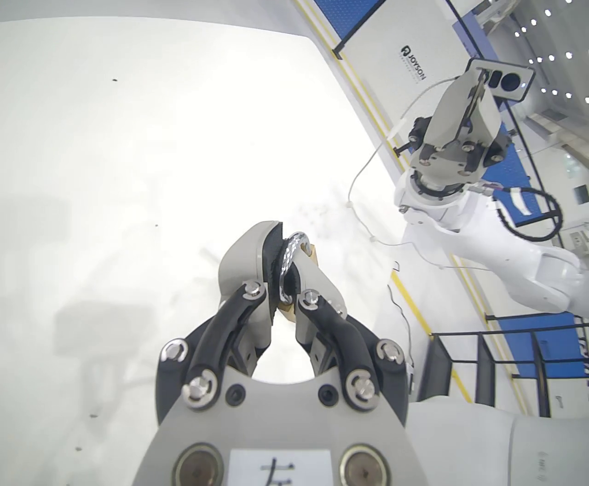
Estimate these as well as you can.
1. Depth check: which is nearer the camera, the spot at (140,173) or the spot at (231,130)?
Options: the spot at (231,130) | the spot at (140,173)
the spot at (140,173)
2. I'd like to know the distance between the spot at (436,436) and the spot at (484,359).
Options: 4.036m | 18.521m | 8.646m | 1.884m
1.884m
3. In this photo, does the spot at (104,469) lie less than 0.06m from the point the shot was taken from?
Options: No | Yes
No
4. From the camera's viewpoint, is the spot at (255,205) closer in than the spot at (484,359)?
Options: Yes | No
Yes
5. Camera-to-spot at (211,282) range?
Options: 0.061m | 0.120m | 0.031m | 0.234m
0.234m
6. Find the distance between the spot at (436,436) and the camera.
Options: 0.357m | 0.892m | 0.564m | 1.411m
0.357m
